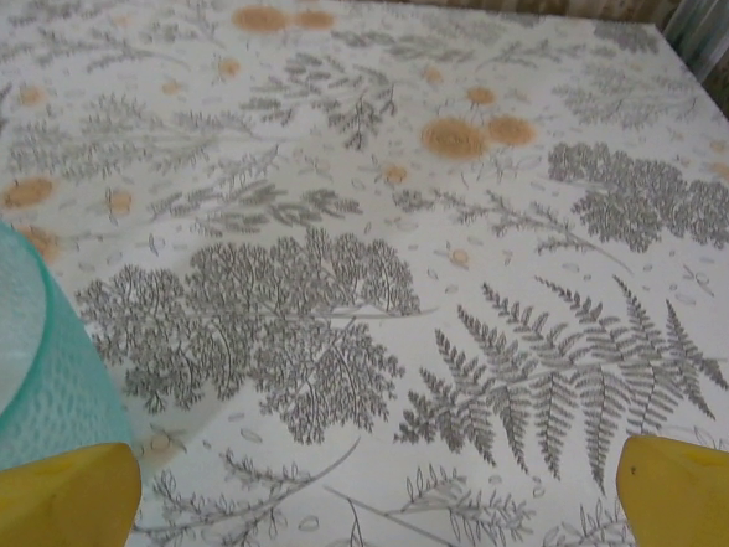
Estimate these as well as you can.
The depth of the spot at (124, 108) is 28.9 centimetres.
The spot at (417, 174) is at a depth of 27.9 centimetres.
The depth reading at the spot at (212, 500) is 17.0 centimetres.
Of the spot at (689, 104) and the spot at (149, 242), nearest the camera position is the spot at (149, 242).
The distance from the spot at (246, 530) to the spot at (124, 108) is 24.6 centimetres.
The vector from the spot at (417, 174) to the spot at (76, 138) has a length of 19.1 centimetres.
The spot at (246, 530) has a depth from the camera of 16.6 centimetres.
